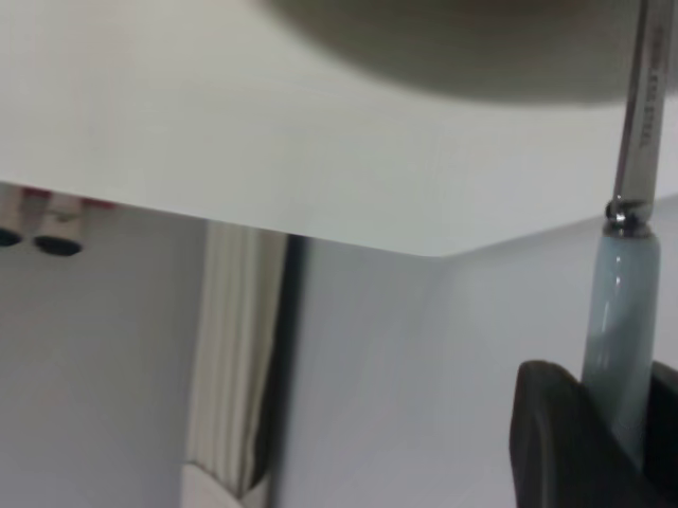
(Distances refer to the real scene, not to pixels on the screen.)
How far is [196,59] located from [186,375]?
121.2 cm

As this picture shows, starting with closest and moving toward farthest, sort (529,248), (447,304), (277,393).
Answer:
(529,248) → (447,304) → (277,393)

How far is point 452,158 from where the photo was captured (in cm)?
39.7

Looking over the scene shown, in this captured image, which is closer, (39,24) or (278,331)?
(39,24)

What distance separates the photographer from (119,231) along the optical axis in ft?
4.75

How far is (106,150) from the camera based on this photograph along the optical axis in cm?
45.0

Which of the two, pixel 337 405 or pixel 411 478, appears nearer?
pixel 411 478

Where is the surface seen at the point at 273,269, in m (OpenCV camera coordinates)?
(-0.132, 0.014, 1.181)

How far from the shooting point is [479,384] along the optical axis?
63.7 centimetres

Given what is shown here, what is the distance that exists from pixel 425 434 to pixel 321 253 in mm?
437

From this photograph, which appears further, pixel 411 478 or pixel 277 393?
pixel 277 393

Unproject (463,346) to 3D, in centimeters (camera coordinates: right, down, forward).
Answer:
(12.1, 8.8, 67.0)

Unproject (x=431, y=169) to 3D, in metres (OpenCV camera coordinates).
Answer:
(0.055, -0.060, 0.420)

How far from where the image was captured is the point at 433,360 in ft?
2.36

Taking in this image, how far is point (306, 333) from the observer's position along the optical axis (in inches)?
43.66

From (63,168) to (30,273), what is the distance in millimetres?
998

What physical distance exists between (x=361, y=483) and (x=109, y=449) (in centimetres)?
73.9

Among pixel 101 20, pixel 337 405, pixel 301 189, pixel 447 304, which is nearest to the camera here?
pixel 101 20

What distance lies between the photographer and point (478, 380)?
0.64m

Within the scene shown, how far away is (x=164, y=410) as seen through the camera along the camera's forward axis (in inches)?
55.71

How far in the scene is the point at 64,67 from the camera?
1.089ft

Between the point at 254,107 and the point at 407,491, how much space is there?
53.6cm

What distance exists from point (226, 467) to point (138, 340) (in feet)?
1.31
